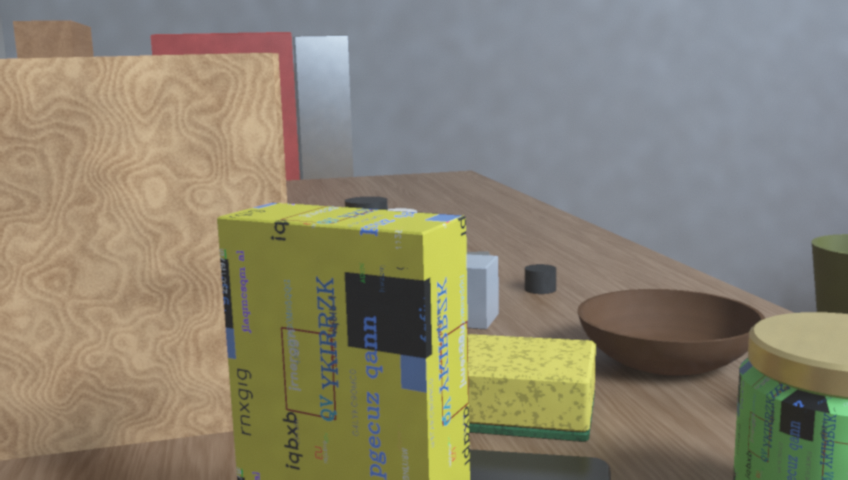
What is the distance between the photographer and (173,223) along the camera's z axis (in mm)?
500

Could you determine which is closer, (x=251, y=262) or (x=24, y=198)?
(x=251, y=262)

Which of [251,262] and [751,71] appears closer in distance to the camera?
[251,262]

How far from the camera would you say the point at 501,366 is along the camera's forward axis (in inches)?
20.58

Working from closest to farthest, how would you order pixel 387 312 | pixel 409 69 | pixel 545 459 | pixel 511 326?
pixel 387 312 < pixel 545 459 < pixel 511 326 < pixel 409 69

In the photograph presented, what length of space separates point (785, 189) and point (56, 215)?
364.4 centimetres

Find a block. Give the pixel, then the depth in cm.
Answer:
(52, 39), 58.4 cm

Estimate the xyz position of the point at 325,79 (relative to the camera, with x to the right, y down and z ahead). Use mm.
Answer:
(-420, -685, 3599)

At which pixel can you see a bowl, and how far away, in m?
[669,323], 0.680 m

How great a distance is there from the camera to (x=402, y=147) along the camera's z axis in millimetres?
4090

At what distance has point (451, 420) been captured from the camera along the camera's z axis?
0.342 meters

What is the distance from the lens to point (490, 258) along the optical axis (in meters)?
0.740

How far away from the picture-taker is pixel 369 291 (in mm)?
323

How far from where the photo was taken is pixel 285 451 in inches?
14.16

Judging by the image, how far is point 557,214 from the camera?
1.238m

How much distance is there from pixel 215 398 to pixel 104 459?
0.072 m

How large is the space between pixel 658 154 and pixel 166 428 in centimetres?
350.1

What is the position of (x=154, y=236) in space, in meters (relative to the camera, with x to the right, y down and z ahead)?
(-0.159, -0.002, 0.499)

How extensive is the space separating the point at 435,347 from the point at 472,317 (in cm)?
40.0
